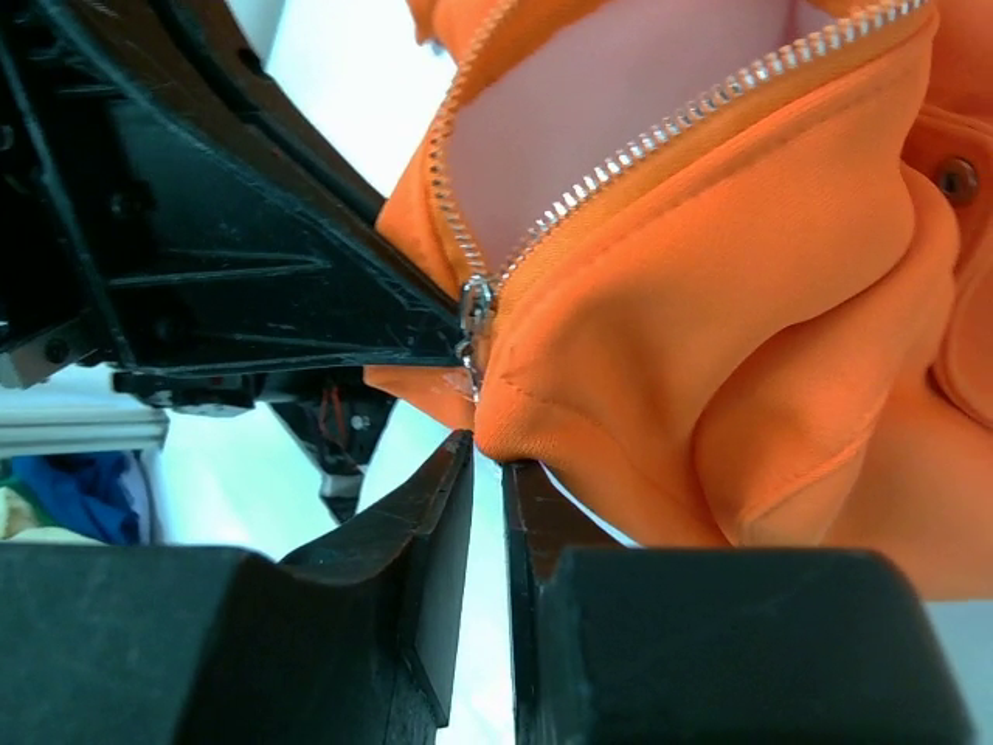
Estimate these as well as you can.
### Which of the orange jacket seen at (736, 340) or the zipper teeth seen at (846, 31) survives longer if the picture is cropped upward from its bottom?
the zipper teeth

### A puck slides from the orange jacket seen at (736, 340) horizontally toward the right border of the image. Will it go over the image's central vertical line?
no

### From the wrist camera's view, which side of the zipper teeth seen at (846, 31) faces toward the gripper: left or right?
left

